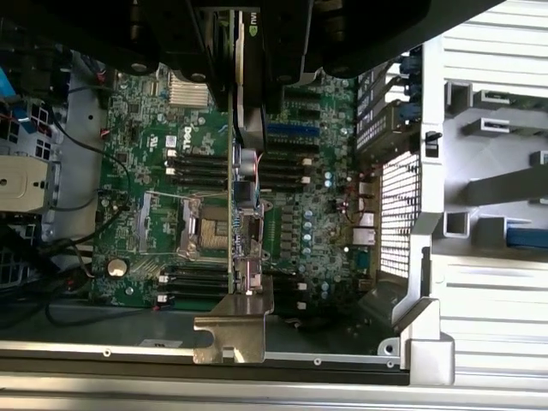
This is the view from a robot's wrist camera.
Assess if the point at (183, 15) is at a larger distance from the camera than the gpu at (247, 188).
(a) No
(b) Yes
(a) No
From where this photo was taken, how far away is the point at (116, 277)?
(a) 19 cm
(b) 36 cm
(b) 36 cm
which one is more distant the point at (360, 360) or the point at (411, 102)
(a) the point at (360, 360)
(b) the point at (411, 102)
(b) the point at (411, 102)
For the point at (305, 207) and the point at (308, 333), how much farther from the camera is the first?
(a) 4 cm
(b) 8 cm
(b) 8 cm
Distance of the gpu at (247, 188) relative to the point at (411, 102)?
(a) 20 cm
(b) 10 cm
(a) 20 cm
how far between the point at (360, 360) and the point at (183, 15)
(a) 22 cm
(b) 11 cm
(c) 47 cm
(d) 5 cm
(a) 22 cm
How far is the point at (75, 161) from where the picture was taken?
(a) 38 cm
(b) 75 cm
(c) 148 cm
(a) 38 cm
